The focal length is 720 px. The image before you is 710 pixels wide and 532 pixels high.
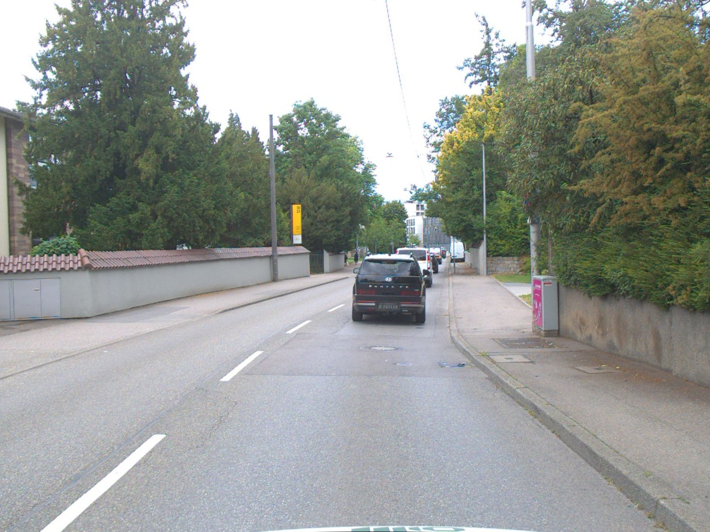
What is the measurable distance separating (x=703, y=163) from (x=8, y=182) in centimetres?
3575

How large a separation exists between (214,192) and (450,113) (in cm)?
2744

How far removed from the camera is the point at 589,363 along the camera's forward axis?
10144mm

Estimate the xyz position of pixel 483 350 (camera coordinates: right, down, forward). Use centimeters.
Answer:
(215, 135, 1203)

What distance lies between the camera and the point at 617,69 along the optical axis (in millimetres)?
8225

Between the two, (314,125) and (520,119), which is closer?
(520,119)

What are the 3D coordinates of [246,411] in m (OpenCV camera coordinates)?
(-1.17, 1.49, 7.76)

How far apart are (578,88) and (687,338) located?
478cm

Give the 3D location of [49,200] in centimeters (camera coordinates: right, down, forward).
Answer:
(-1216, -249, 2882)

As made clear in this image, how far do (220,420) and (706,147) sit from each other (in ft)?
19.4

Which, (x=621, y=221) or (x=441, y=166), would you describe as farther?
(x=441, y=166)

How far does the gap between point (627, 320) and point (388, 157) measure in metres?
34.3

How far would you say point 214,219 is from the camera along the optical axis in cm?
3156

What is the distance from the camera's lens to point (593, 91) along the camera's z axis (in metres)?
9.93

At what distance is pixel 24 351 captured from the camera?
14318mm

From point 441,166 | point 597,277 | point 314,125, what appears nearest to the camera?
point 597,277

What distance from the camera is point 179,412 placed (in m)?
7.66

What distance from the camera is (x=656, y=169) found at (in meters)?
8.77

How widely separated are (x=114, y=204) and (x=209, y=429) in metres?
22.4

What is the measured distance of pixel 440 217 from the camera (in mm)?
52374

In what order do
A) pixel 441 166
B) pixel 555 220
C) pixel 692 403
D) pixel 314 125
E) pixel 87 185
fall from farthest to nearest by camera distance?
pixel 314 125, pixel 441 166, pixel 87 185, pixel 555 220, pixel 692 403

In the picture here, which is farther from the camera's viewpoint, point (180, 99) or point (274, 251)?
point (274, 251)

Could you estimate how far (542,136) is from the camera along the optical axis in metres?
11.1
